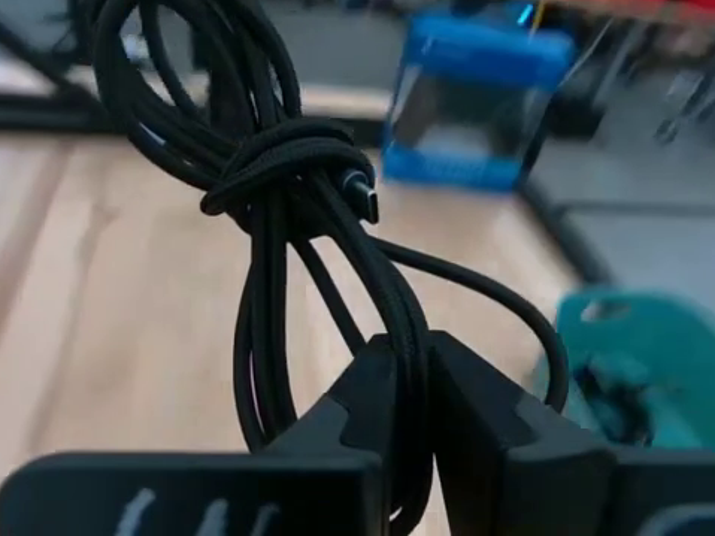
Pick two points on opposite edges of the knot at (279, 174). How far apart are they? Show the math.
Actual size ~ 3.5 cm
Endpoints: (219, 181), (370, 165)
Apparent size = sqrt((370 - 219)**2 + (181 - 165)**2) = 152 px
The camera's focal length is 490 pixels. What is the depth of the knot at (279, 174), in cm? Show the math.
Depth = focal length * actual size / apparent size = 490 * 3.5 / 152 = 11.3 cm
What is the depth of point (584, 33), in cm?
331.2
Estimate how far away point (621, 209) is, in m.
2.247
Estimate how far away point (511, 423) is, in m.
0.064
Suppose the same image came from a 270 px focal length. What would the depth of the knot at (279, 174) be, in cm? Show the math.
Depth = focal length * actual size / apparent size = 270 * 3.5 / 152 = 6.2 cm
